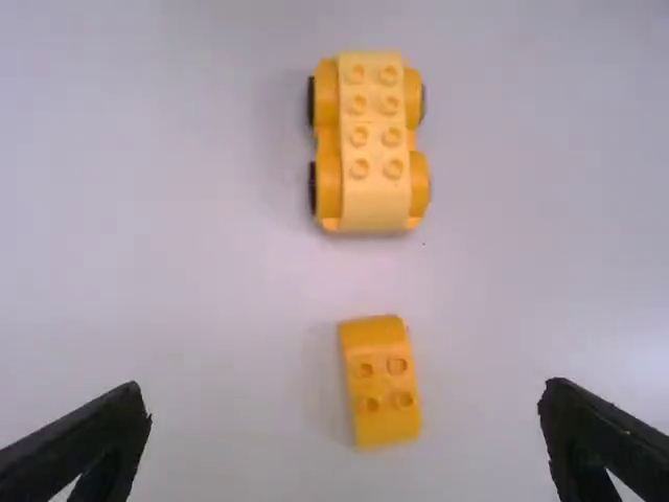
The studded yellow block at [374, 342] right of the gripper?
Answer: yes
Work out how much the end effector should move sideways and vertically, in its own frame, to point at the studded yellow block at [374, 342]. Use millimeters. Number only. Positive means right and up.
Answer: [14, -50]
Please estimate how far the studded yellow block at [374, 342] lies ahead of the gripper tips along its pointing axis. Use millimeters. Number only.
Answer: 86
